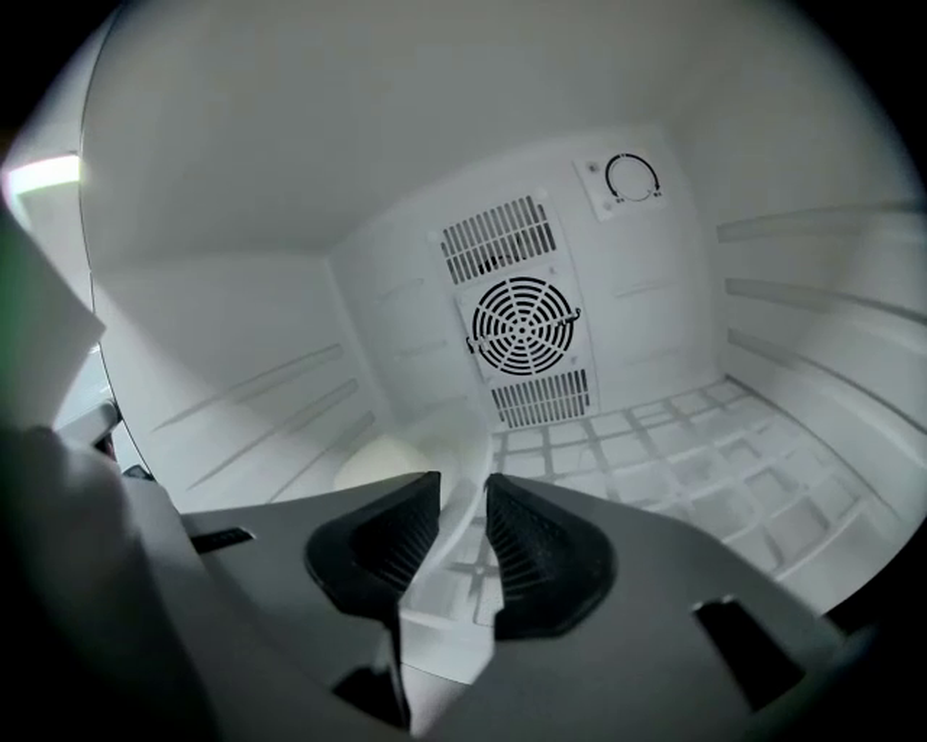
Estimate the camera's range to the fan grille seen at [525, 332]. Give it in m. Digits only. 0.173
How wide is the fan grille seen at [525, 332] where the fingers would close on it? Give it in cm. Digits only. 8.5
